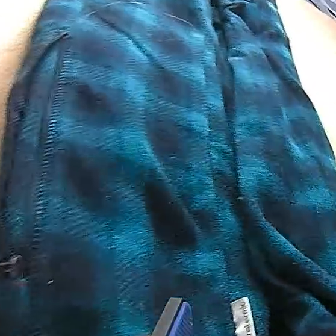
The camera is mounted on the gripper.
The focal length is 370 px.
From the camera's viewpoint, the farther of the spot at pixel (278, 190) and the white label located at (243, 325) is the spot at pixel (278, 190).
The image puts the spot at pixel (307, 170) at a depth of 11 in.
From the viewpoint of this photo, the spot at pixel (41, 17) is 10 in away.
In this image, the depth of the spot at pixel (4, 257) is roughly 6 in.
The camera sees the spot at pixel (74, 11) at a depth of 10 in.
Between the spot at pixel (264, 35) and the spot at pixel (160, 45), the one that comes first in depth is the spot at pixel (160, 45).
